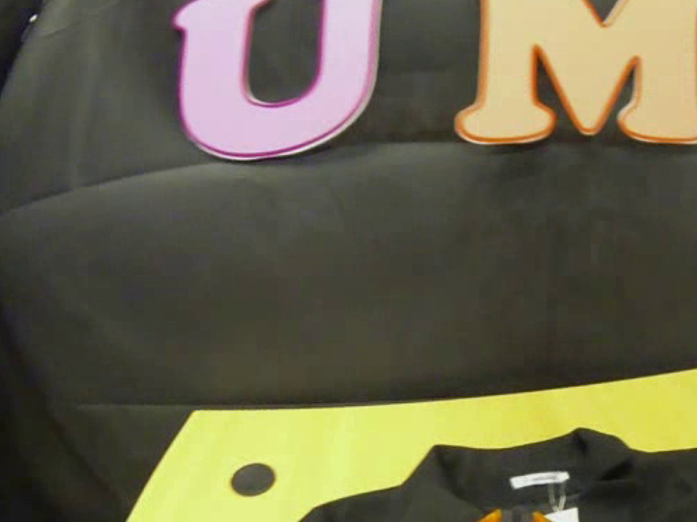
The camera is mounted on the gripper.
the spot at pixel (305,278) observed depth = 21.2 inches
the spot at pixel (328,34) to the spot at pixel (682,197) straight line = 19.8 inches
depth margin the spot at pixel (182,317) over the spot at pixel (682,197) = 5.5 inches
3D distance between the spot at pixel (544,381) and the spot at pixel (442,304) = 7.8 inches
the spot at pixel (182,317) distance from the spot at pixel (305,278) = 7.5 inches
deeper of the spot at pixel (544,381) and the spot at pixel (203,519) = the spot at pixel (544,381)
